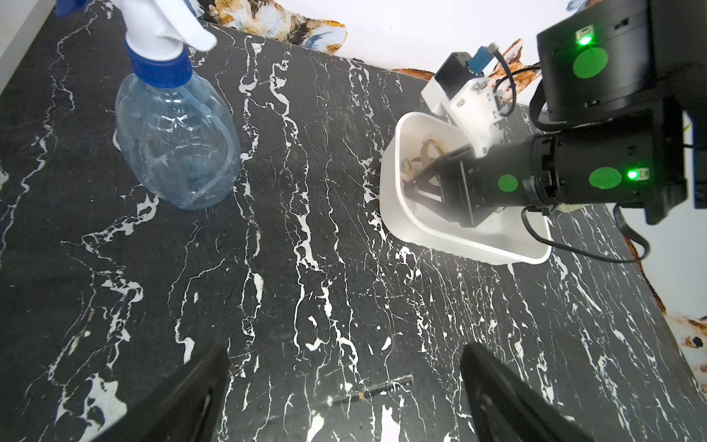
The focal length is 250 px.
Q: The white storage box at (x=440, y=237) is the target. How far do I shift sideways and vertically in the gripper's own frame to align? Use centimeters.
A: right: 10 centimetres, down: 5 centimetres
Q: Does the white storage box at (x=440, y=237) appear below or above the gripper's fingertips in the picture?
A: above
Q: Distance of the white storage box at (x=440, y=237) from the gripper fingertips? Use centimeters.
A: roughly 20 centimetres
